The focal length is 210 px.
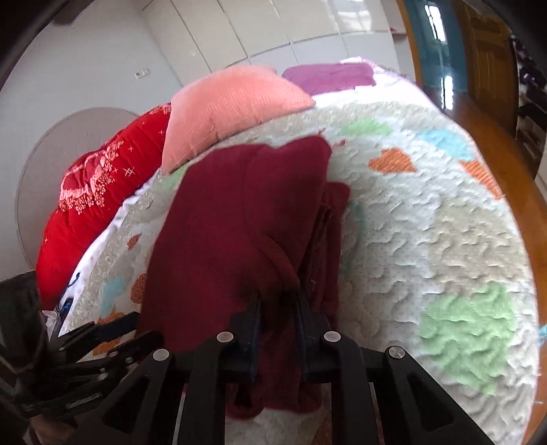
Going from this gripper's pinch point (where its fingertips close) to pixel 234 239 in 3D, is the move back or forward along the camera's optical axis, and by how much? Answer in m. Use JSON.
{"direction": "forward", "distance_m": 0.031}

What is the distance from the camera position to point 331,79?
1.610ft

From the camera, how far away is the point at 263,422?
0.113m

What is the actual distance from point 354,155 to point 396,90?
1.206ft

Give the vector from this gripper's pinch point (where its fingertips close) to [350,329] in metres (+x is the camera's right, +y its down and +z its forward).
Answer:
(0.054, 0.026, 0.008)

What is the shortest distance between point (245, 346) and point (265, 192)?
0.412ft

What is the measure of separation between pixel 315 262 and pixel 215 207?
0.346ft

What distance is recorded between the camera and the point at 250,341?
0.243 ft

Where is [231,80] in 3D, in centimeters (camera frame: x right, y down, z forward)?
(-10.7, -39.8, 40.1)

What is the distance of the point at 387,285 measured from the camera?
0.144 meters

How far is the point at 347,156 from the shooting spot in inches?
9.80

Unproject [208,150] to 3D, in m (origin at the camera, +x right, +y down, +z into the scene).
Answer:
(-0.161, -0.224, 0.462)

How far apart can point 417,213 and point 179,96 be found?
2.293ft

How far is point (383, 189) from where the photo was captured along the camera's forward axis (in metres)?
0.199

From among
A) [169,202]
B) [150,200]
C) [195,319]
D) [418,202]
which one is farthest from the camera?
[150,200]

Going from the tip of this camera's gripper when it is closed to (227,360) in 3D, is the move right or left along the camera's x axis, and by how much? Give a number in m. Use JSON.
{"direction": "left", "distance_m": 0.018}

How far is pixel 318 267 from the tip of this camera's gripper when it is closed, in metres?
0.042

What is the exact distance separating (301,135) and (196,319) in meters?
0.335

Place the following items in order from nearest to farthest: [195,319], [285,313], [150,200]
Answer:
[285,313] → [195,319] → [150,200]

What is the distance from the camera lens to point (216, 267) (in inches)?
6.25

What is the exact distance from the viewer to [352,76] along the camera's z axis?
459 millimetres

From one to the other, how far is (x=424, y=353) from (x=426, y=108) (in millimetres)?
446

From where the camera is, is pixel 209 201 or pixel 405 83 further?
pixel 405 83

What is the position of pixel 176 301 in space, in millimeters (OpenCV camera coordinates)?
(-88, 53, 170)

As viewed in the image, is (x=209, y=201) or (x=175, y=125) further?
(x=175, y=125)

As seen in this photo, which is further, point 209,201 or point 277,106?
point 277,106

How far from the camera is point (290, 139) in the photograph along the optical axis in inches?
13.63
